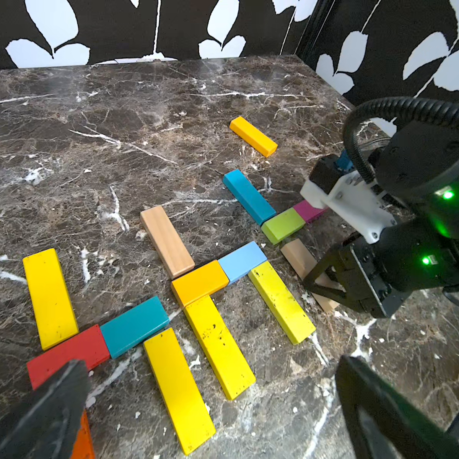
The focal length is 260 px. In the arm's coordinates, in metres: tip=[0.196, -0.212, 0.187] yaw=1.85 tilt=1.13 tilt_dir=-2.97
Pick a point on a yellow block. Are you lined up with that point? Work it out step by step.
Yellow block: pixel (182, 397)
Spot straight below the gripper: (167, 404)
Offset right in the image ≈ 0.013 m
Offset up in the image ≈ 0.005 m
Image right, in the arm's axes = (cos(yaw), sin(yaw)) = (cos(1.85), sin(1.85)) = (-0.276, 0.961)
Image up, in the arm's axes = (-sin(yaw), cos(yaw)) = (-0.961, -0.276)
Move = offset right · image right + offset up · image up = 0.013 · (-0.276, 0.961) + 0.005 · (-0.961, -0.276) = (-0.008, 0.011) m
Goal = tip + move = (0.196, -0.212) + (-0.008, 0.011) = (0.188, -0.201) m
Distance to move = √((-0.008)² + 0.011²) = 0.014 m
Lined up (within 0.02 m)? 0.014 < 0.02, so yes
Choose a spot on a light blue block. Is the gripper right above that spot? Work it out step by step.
Light blue block: pixel (243, 259)
Spot straight below the gripper: (167, 404)
Offset right in the image ≈ 0.080 m
Offset up in the image ≈ 0.140 m
Image right, in the arm's axes = (cos(yaw), sin(yaw)) = (cos(1.85), sin(1.85)) = (-0.276, 0.961)
Image up, in the arm's axes = (-sin(yaw), cos(yaw)) = (-0.961, -0.276)
Move = offset right · image right + offset up · image up = 0.080 · (-0.276, 0.961) + 0.140 · (-0.961, -0.276) = (-0.157, 0.038) m
Goal = tip + move = (0.196, -0.212) + (-0.157, 0.038) = (0.039, -0.174) m
Distance to move = √((-0.157)² + 0.038²) = 0.162 m
Lined up (within 0.02 m)? 0.162 ≥ 0.02, so no
